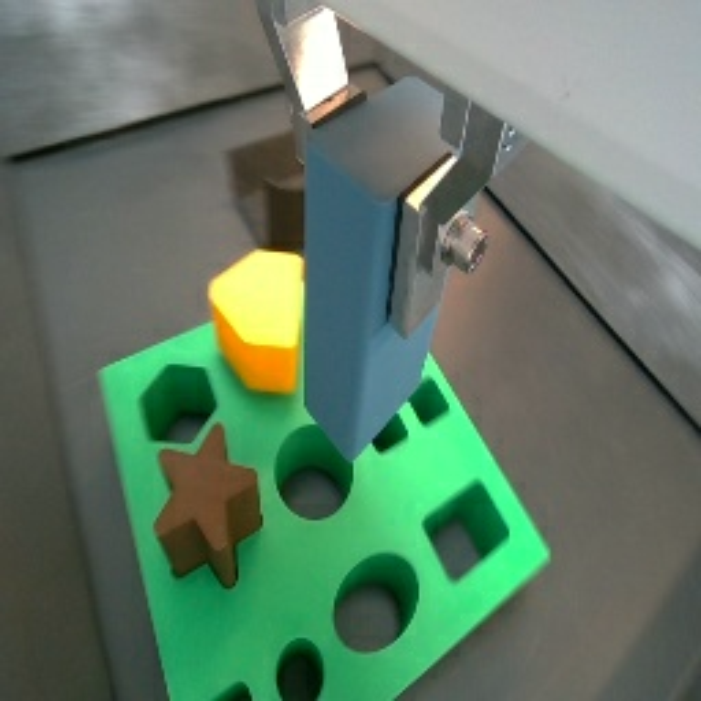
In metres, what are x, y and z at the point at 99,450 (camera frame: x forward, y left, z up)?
(0.328, 0.187, -0.056)

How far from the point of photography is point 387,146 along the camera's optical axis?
121 mm

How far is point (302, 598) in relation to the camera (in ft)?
0.82

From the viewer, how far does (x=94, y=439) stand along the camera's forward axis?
33.1cm

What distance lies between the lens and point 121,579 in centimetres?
28.7

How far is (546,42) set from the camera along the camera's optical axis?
0.205 feet

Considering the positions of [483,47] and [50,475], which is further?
[50,475]

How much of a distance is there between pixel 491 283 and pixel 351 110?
369 mm

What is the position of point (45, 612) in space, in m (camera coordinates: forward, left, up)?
(0.250, 0.175, -0.114)

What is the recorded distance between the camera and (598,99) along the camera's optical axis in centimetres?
6.1

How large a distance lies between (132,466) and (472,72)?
27.0cm

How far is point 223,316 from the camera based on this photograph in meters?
0.28

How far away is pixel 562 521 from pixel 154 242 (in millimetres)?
425

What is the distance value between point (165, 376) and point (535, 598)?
29.8cm

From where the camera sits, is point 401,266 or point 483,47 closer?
point 483,47

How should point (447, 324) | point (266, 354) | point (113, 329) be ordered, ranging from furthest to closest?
point (447, 324)
point (113, 329)
point (266, 354)

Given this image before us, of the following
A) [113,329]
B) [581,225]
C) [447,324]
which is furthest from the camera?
[581,225]

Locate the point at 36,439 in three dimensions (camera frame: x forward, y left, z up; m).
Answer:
(0.306, 0.220, -0.047)

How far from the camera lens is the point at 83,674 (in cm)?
24.7

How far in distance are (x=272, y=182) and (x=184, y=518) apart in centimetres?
25.0

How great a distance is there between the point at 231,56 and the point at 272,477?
458mm

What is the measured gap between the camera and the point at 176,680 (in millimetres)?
223

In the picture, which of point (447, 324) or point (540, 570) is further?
point (447, 324)
